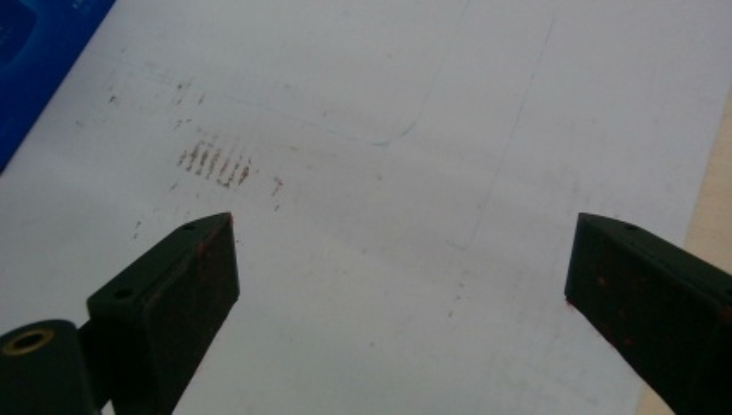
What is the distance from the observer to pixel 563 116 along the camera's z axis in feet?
0.879

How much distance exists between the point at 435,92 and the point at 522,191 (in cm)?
10.1

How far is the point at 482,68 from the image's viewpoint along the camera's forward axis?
29.1 centimetres

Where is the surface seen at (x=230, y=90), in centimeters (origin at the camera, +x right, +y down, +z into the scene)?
(-11.8, -10.2, 32.8)

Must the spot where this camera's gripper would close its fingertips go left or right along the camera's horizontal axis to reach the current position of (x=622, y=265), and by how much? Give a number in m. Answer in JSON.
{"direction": "right", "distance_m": 0.045}

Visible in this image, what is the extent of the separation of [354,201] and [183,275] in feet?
0.686

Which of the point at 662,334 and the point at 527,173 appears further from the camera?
the point at 527,173

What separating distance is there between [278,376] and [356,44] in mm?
266

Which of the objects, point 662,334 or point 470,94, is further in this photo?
point 470,94

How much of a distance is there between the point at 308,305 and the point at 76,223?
21.8 centimetres

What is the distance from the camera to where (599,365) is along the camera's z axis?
0.714 ft

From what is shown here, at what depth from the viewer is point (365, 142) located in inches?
11.41

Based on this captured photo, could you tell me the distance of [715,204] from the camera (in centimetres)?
23.3

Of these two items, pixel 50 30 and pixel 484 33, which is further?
pixel 50 30

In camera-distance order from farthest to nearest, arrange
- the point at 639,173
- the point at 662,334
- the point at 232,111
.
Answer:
the point at 232,111 → the point at 639,173 → the point at 662,334

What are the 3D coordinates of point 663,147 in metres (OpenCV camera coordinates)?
(0.199, -0.040, 0.249)

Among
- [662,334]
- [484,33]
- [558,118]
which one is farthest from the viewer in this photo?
[484,33]

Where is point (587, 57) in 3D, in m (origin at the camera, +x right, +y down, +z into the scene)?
(0.166, -0.111, 0.278)

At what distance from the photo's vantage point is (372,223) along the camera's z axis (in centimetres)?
26.9

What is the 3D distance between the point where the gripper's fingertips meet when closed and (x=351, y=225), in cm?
16.0

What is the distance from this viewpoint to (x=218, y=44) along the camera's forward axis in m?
0.347

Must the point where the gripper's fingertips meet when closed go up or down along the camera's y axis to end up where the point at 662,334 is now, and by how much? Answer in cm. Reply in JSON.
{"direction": "down", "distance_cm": 1.7}

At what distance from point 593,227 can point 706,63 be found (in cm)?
27.7

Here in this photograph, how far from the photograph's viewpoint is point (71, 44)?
360mm

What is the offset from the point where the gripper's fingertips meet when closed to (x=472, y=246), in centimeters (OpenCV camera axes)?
(6.3, 2.0, 13.9)

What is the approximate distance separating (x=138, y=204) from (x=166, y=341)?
29.0 cm

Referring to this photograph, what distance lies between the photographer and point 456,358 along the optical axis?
0.763 ft
